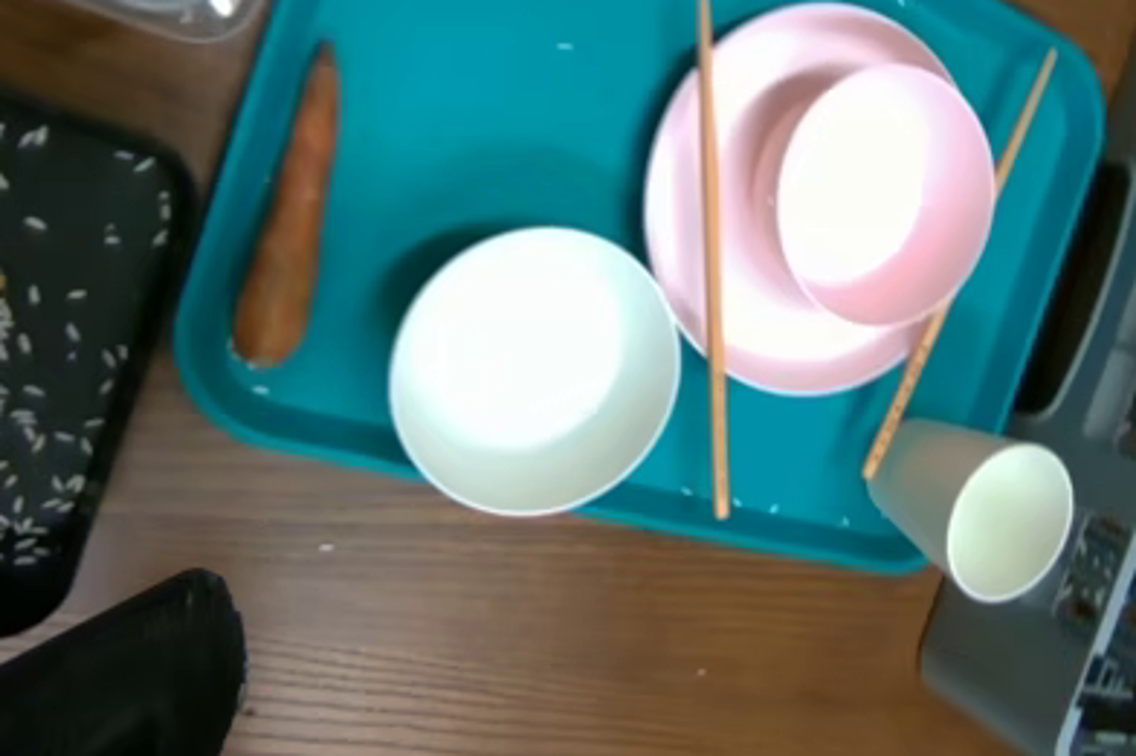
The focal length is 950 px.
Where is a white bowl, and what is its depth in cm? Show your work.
Pixel: (537, 360)
Opposite edges: (392, 372), (679, 372)
Span in pixels = 679 - 392 = 287 px
Real span ~ 11.8 cm
Depth = focal length * real span / span in pixels = 950 * 11.8 / 287 = 39.1 cm
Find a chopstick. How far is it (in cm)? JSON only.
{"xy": [885, 435], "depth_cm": 47.6}
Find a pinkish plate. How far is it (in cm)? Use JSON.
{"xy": [801, 354], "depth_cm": 47.3}
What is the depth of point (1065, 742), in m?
0.47
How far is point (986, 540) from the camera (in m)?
0.45
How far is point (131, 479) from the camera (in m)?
0.37
